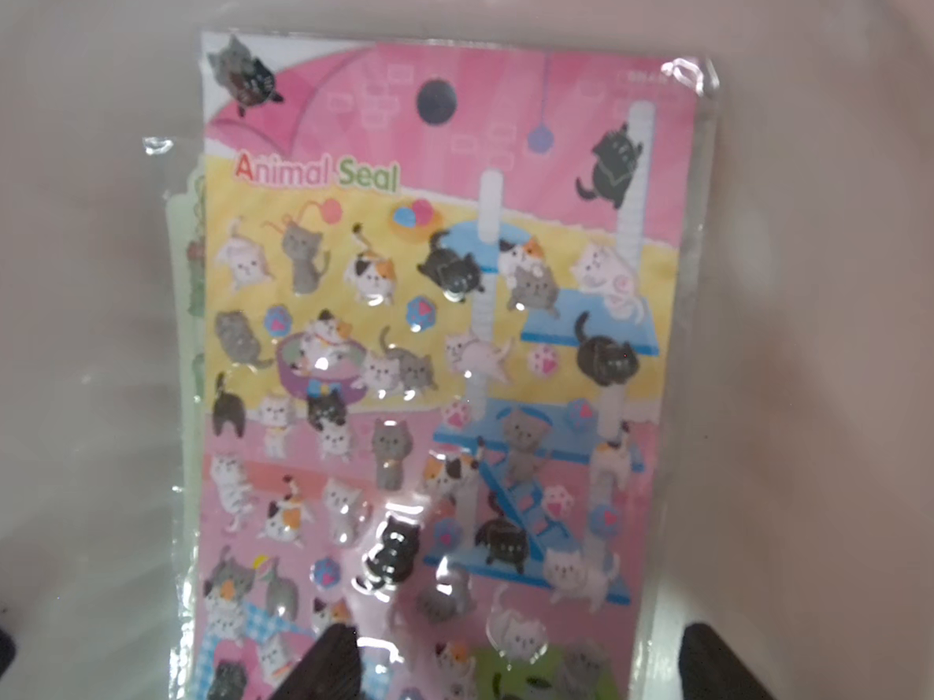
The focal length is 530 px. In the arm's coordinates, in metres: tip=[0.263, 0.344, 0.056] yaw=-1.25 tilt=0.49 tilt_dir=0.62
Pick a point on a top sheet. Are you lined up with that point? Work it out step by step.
Top sheet: at (440, 338)
Where the gripper would land: (537, 608)
Error right in the image ≈ -0.019 m
Error up in the image ≈ 0.053 m
Image right, in the arm's axes = (cos(yaw), sin(yaw)) = (cos(-1.25), sin(-1.25)) = (0.315, -0.949)
Image up, in the arm's axes = (-sin(yaw), cos(yaw)) = (0.949, 0.315)
Move = error right · image right + error up · image up = -0.019 · (0.315, -0.949) + 0.053 · (0.949, 0.315) = (0.044, 0.035) m
Target = tip + move = (0.263, 0.344) + (0.044, 0.035) = (0.307, 0.379) m
Distance to move = √(0.044² + 0.035²) = 0.056 m
Lined up (within 0.02 m)? 0.056 ≥ 0.02, so no
